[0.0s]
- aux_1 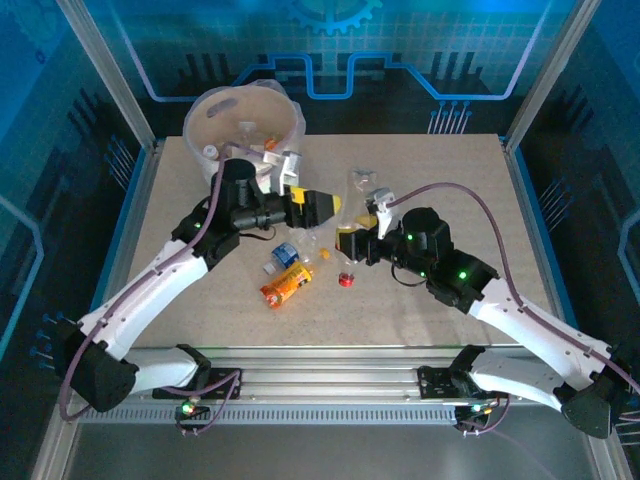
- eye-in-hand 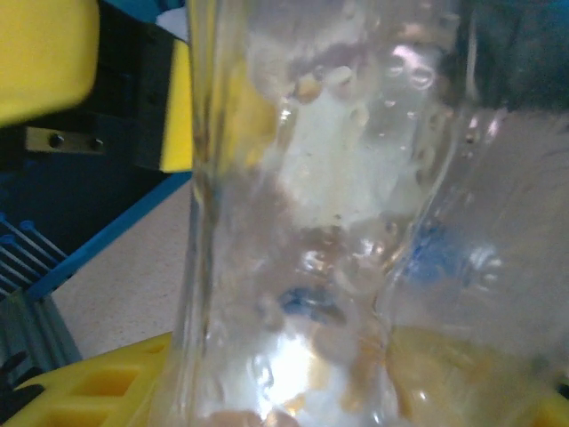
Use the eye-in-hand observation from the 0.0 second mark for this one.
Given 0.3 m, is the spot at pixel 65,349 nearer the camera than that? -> No
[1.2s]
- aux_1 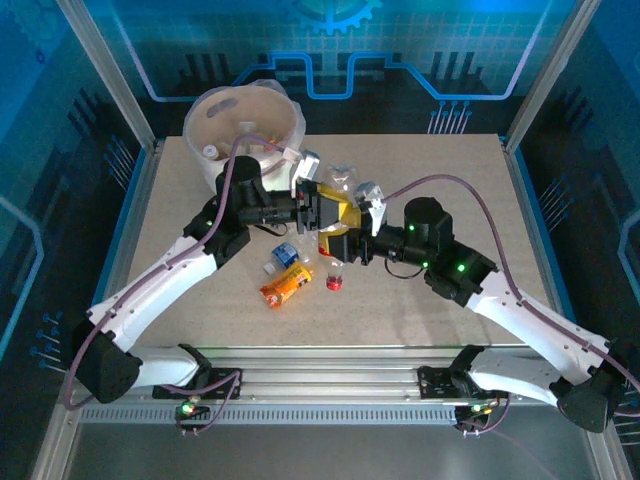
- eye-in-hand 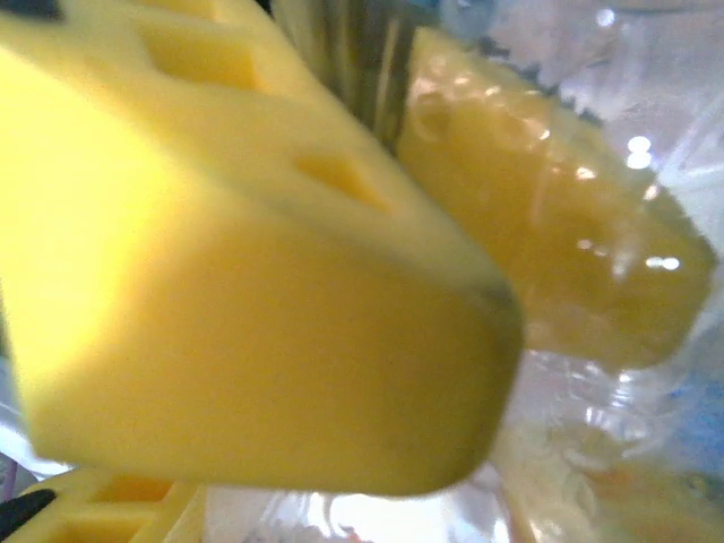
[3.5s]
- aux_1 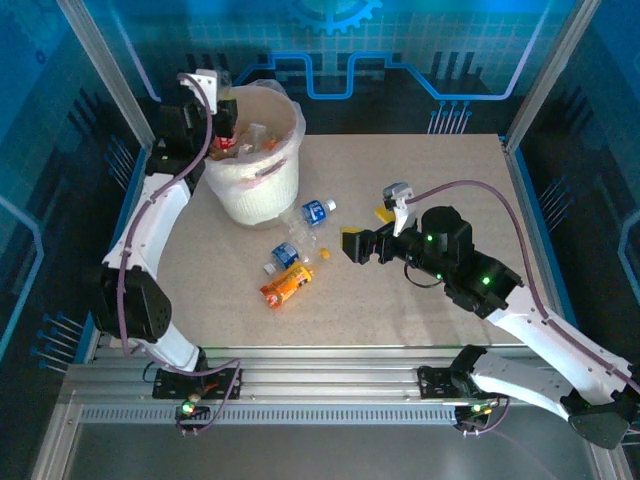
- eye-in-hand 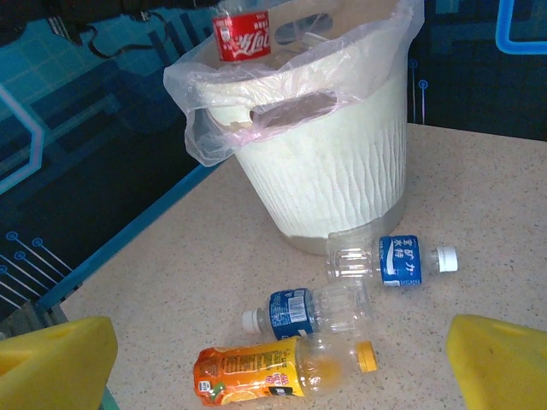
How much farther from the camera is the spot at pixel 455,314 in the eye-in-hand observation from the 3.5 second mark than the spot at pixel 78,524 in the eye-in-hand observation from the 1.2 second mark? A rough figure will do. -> 0.34 m
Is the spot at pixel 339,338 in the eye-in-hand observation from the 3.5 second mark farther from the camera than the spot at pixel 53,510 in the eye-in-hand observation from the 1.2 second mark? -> Yes
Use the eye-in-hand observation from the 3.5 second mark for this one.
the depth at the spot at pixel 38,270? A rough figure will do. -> 0.65 m
